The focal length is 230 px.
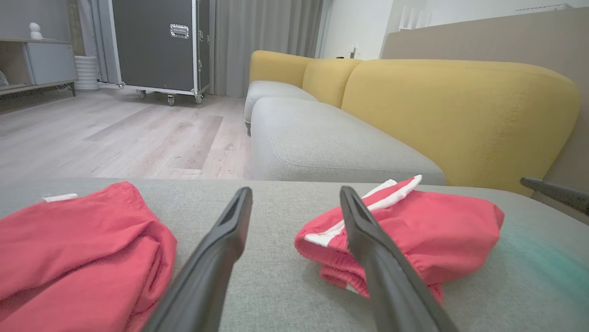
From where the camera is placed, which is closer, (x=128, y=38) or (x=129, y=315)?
(x=129, y=315)

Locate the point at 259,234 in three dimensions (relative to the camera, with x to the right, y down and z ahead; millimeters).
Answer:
(-39, 63, 246)

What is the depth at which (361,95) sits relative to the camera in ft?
4.374

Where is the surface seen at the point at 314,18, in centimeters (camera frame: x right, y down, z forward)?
(27.7, -220.1, 309.4)

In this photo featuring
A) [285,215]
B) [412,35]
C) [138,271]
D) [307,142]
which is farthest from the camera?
[412,35]

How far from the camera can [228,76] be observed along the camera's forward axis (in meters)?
3.168

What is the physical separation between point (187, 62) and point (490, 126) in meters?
2.342

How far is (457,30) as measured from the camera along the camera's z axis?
107.4 centimetres

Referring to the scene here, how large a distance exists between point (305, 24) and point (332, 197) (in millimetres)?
3486

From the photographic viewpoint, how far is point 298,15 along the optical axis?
3033mm

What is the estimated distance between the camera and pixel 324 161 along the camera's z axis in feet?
1.922

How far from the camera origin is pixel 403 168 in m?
0.638

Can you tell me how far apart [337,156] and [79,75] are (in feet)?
9.775

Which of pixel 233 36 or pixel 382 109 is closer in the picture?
pixel 382 109

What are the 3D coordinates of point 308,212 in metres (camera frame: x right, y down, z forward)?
(0.018, 0.048, 0.298)

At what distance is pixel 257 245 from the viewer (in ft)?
0.760

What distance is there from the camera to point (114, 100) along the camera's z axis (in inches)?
83.40

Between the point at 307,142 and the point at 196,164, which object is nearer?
the point at 307,142

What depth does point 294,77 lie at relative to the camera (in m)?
2.545

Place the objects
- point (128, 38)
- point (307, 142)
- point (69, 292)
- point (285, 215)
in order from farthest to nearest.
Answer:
point (128, 38) → point (307, 142) → point (285, 215) → point (69, 292)

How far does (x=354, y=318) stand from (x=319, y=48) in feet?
11.536

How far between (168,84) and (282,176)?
215.5 centimetres

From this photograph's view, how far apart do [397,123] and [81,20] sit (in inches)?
139.40
